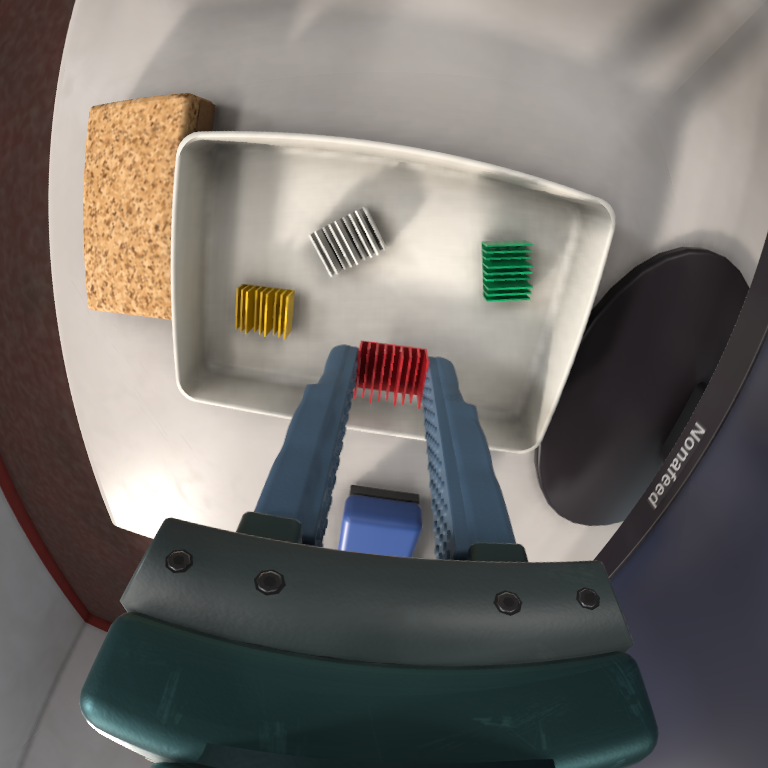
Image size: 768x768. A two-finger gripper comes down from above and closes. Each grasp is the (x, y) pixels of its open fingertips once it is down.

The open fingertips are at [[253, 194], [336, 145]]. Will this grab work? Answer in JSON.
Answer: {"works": false, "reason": "misses"}

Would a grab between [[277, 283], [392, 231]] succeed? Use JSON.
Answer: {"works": false, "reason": "blocked"}

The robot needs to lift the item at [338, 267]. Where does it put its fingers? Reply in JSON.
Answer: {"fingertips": [[327, 198], [370, 281]]}

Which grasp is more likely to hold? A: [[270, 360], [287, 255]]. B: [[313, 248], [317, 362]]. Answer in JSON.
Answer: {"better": "A", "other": "slips"}

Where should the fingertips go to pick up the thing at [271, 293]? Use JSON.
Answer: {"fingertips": [[264, 349], [269, 264]]}

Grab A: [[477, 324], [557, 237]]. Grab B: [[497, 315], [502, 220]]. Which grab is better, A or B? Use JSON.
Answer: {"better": "B", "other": "blocked"}

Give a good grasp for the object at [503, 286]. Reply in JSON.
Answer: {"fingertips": [[467, 304], [544, 236]]}

